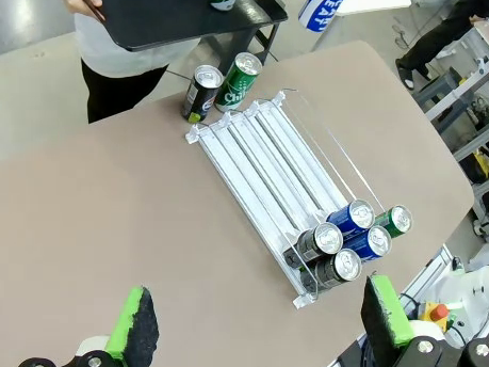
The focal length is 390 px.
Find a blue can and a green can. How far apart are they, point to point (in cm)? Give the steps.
Blue can: at (354, 220), depth ≈ 59.9 cm
Green can: at (245, 68), depth ≈ 66.8 cm
Gap across the image ≈ 31.5 cm
Depth gap = 66.8 - 59.9 = 6.9 cm
Distance = sqrt(gap across the image^2 + depth gap^2) = sqrt(31.5^2 + 6.9^2) = 32.2 cm
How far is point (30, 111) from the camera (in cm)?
155.3
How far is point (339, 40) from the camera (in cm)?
257.0
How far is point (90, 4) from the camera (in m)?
0.57
